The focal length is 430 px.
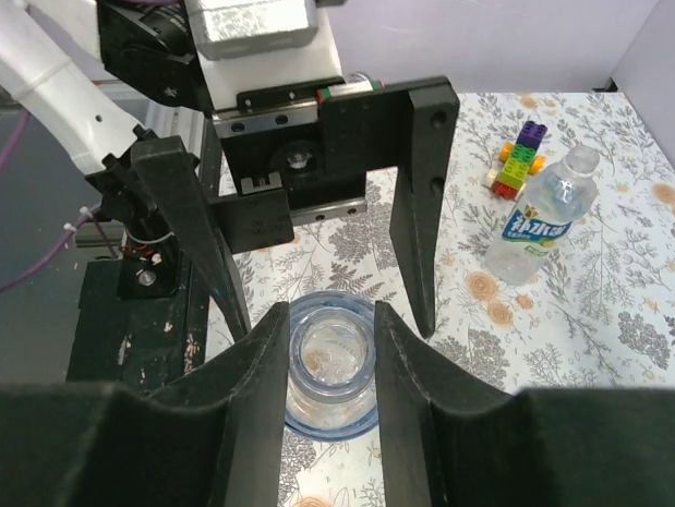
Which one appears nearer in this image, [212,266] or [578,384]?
[212,266]

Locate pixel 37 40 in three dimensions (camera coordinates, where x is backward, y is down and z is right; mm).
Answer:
(-367, -183, -258)

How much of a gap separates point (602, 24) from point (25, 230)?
937 millimetres

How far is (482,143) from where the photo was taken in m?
0.68

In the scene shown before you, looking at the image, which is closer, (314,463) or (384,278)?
(314,463)

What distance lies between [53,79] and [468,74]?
0.66 m

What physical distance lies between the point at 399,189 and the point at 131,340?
0.39m

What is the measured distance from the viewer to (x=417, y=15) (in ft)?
2.22

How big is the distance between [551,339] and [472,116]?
15.39 inches

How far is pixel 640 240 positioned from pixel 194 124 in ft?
2.22

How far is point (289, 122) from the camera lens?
0.20 m

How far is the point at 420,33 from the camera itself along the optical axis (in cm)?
70.1

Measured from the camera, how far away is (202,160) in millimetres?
632

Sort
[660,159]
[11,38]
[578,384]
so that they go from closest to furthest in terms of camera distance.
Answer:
[11,38], [578,384], [660,159]

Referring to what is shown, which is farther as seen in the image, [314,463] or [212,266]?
[314,463]

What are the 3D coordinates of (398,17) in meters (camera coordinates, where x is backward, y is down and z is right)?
(-0.677, -0.373, 0.097)

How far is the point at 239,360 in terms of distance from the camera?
9.2 centimetres

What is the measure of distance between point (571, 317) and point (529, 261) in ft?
0.34

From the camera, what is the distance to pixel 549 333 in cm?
50.8

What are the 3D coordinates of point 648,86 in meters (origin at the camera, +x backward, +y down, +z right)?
(-0.721, -0.284, 0.529)

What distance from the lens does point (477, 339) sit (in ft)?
1.64

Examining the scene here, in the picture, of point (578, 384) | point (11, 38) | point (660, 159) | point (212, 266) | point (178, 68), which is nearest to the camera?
point (212, 266)

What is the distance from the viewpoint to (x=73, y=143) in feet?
1.32
